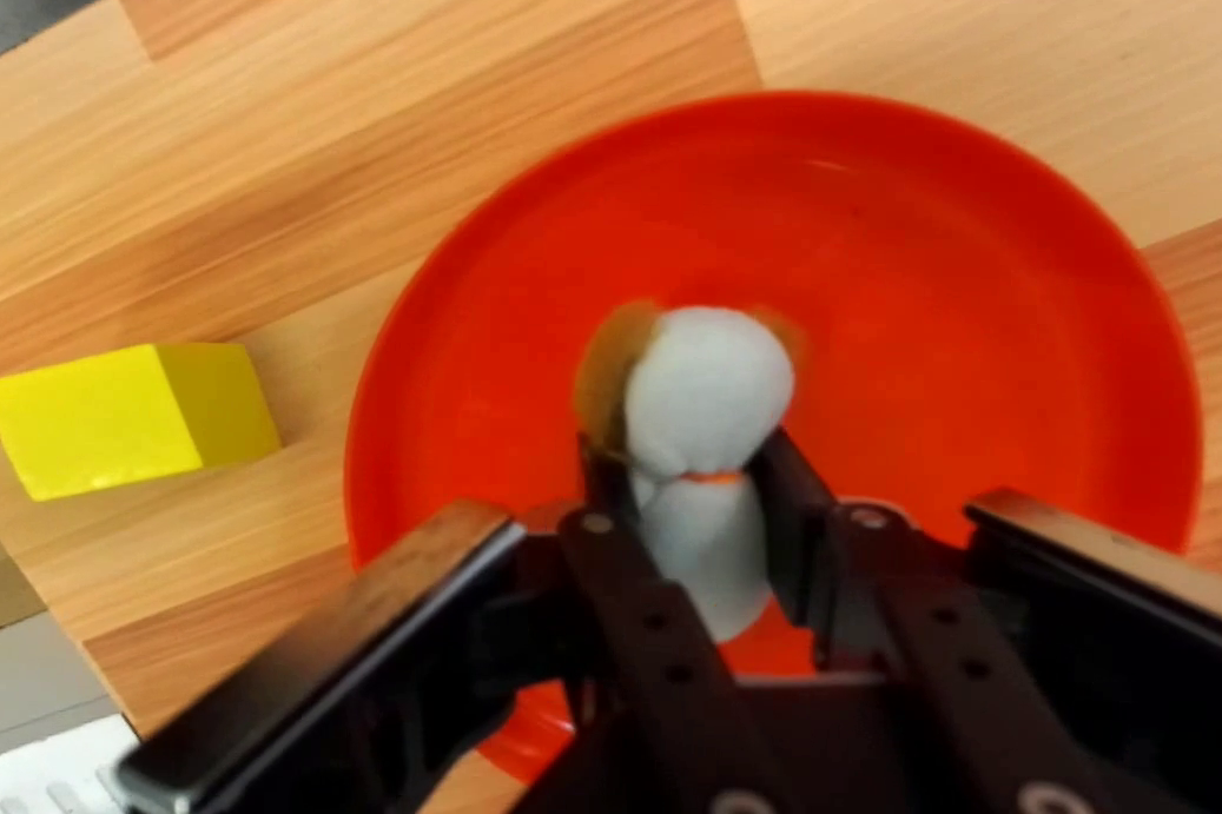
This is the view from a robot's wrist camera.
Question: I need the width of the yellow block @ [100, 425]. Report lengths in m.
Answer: 0.029 m

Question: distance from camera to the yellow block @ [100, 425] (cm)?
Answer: 18.0 cm

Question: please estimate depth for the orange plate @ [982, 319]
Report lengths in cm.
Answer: 19.0 cm

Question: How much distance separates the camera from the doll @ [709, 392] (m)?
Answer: 0.155 m

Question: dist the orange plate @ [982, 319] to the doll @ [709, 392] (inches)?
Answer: 3.0 in

